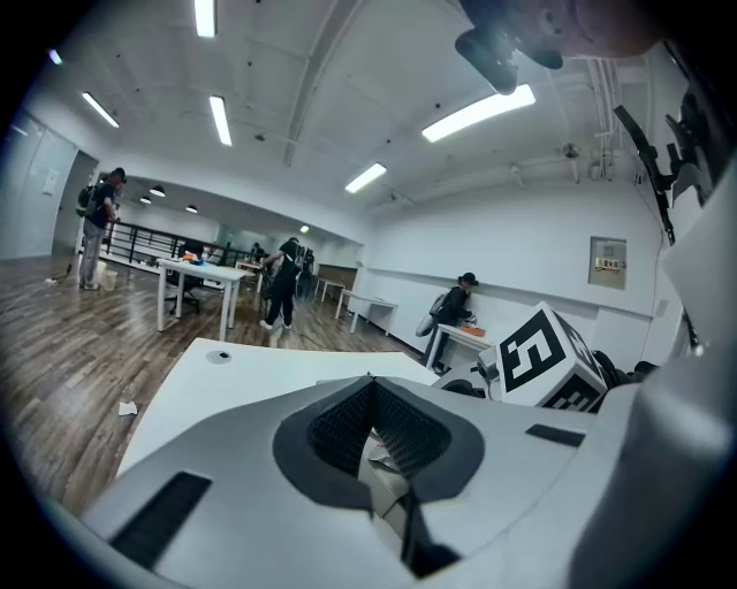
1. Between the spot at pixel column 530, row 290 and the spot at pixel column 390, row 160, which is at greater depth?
The spot at pixel column 390, row 160.
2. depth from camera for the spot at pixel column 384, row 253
4.28 meters.
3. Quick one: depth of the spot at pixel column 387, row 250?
4.17 meters.
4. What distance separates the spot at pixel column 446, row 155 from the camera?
2.19 meters.
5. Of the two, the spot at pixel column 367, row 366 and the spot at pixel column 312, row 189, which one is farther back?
The spot at pixel column 312, row 189.
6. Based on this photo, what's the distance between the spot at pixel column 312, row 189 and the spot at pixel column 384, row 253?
2.41 meters.
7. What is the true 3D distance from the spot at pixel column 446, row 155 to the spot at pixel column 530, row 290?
2.30 meters.
